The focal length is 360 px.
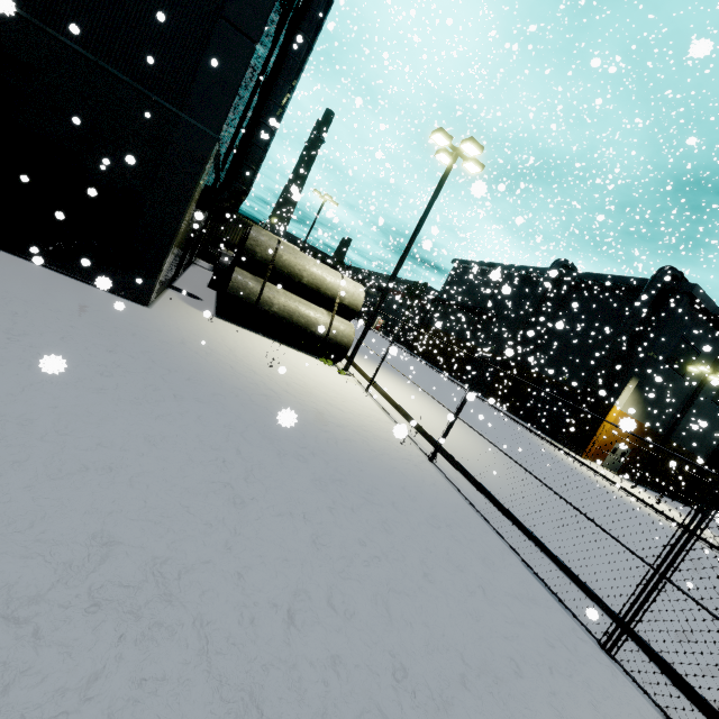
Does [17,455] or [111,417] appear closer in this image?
[17,455]

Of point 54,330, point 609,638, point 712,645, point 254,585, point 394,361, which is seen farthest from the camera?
point 394,361

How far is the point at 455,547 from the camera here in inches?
236

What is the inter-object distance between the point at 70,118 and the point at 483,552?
13.2 m

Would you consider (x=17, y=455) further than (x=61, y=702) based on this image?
Yes

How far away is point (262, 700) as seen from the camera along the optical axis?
2.57 m

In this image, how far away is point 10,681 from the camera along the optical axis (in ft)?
6.74

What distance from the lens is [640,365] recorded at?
93.5ft

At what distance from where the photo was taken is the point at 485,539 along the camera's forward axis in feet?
22.4

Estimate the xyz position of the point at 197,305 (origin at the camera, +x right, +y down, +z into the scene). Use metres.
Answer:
(-6.25, -2.10, 13.84)

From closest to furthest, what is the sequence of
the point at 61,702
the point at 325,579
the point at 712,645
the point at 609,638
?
the point at 61,702 → the point at 325,579 → the point at 609,638 → the point at 712,645

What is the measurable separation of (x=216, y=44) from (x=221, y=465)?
10388mm

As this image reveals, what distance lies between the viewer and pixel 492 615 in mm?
4770

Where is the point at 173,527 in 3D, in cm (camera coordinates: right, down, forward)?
(-187, 169, 361)

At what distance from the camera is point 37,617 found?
2398 millimetres

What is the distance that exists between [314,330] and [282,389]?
589cm

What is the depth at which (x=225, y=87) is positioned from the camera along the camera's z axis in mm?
9375

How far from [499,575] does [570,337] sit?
34.8 meters

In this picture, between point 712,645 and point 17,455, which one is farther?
point 712,645

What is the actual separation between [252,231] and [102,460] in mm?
11985

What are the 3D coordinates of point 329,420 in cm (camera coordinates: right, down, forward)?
(-73, 150, 883)

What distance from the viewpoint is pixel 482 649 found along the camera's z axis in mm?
4086

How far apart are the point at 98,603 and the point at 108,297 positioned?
29.5 ft
